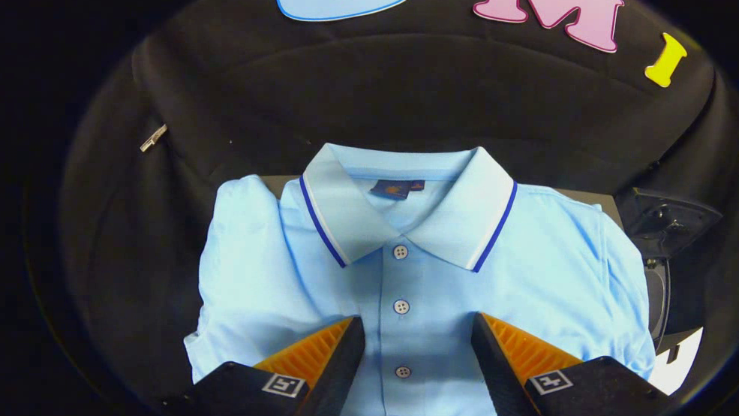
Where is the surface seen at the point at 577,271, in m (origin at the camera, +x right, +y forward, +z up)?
(0.134, 0.113, -0.046)

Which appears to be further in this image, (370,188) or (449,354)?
(370,188)

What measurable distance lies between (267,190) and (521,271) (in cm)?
19.5

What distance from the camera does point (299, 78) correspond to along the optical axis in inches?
19.27

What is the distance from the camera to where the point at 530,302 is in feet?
0.368

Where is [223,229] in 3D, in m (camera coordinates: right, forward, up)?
(-0.117, 0.170, -0.016)

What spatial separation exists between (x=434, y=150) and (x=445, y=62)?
0.289 meters

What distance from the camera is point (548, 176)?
0.634 metres

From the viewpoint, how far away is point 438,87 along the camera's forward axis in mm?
476

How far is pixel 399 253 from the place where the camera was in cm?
14.3

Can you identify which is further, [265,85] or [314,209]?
[265,85]

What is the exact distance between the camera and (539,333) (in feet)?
0.329

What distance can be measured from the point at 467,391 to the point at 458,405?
0.042ft

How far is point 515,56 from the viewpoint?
1.168ft

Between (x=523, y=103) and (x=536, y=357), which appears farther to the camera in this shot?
(x=523, y=103)

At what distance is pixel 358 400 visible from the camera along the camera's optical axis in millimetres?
100

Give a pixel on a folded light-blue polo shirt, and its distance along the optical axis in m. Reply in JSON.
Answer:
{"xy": [413, 284], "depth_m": 0.132}

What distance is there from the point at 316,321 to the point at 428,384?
0.260 ft
